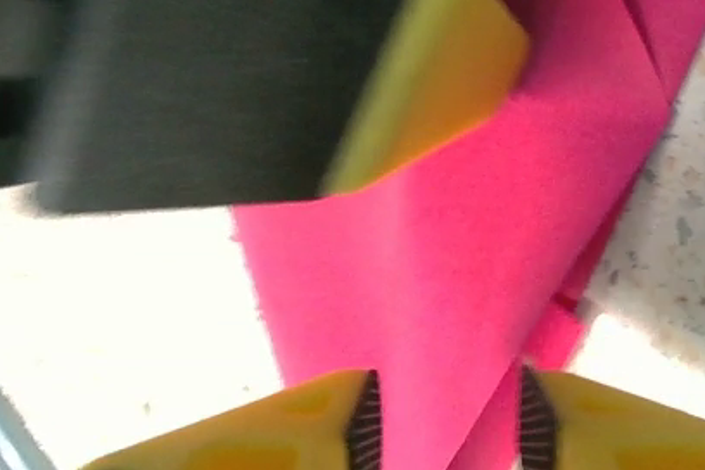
**Question:** How far does the hand have to reach forward to get level with the pink paper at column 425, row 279? Answer in centimetres.
**Answer:** 3.9 cm.

**Question:** Which way is the pink paper from the fingertips, left or right, and how far? Answer in centimetres.
**Answer:** 0.5 cm to the left.

